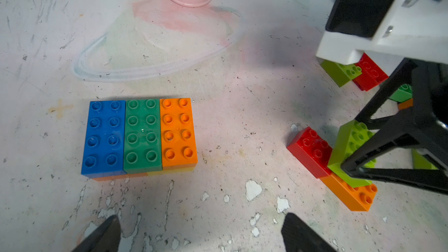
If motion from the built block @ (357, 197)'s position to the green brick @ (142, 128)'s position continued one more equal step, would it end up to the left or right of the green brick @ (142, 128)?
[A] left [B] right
A
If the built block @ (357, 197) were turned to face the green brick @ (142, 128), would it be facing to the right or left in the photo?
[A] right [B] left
B
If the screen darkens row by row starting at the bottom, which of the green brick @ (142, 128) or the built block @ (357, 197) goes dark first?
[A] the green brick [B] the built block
B
